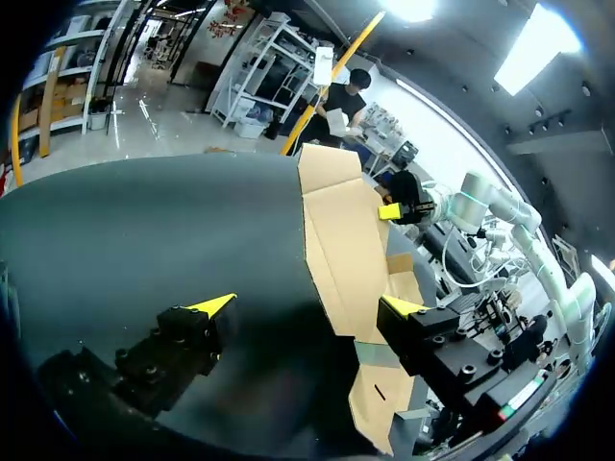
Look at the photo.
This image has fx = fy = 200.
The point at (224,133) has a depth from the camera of 244 cm.
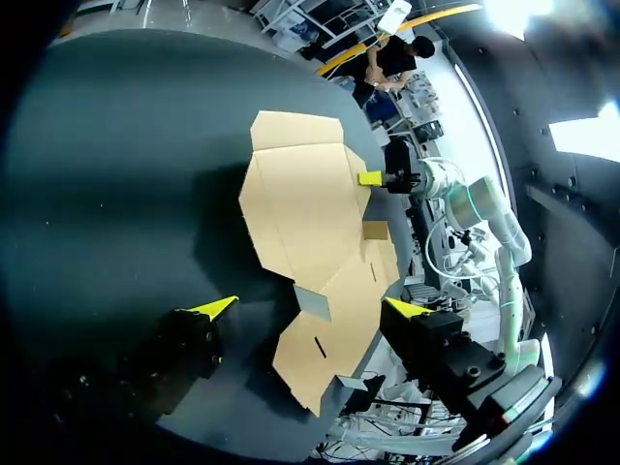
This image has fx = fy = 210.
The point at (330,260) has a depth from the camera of 28 cm.
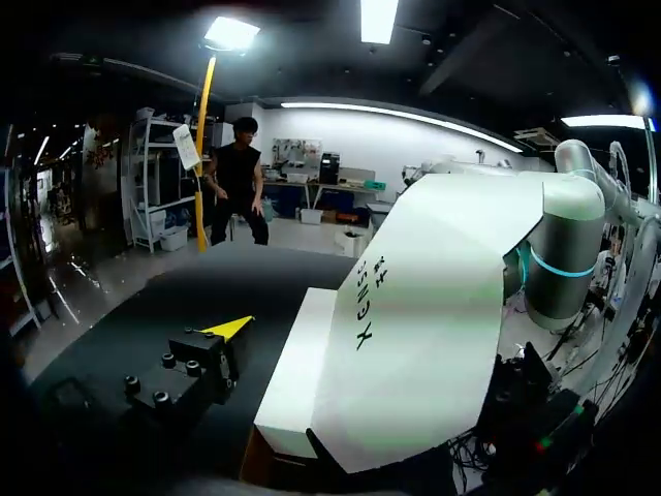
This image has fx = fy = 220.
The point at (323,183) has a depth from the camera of 430 cm.
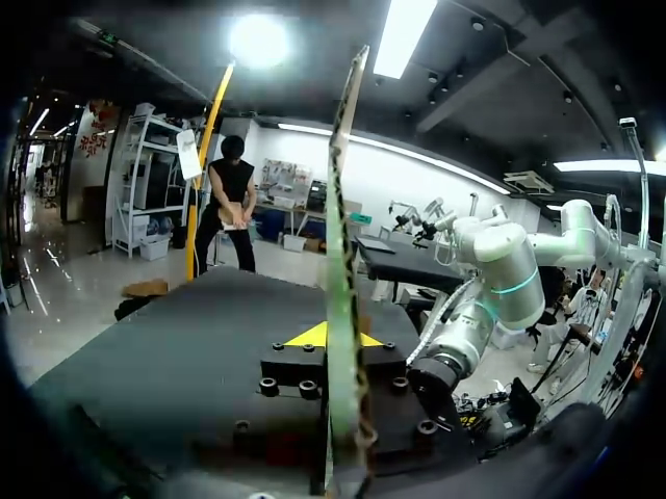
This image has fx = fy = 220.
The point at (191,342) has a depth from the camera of 32 cm.
